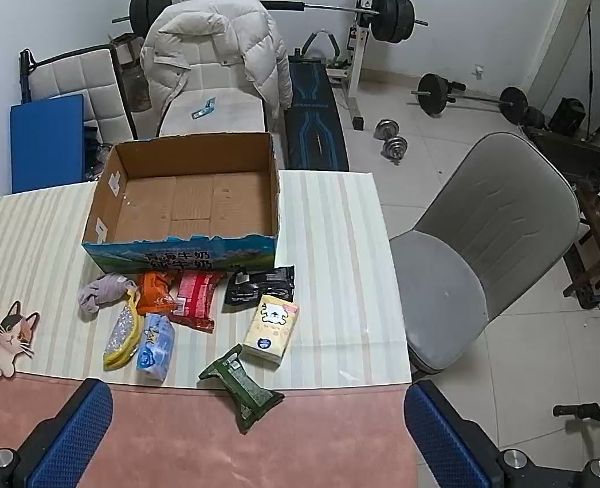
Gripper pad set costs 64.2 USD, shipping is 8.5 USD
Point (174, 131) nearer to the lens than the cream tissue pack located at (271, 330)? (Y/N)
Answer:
N
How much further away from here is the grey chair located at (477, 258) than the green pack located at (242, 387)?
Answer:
53.1 cm
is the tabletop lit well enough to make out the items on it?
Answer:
Yes, it's evenly lit
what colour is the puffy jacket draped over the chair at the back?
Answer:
White
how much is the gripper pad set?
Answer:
The gripper pad set costs 64.2 USD.
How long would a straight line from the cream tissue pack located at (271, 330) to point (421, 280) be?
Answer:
62.3 cm
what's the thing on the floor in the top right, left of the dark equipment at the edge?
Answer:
It's a barbell with black weight plates.
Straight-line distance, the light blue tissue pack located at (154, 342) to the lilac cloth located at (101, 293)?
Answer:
15.4 cm
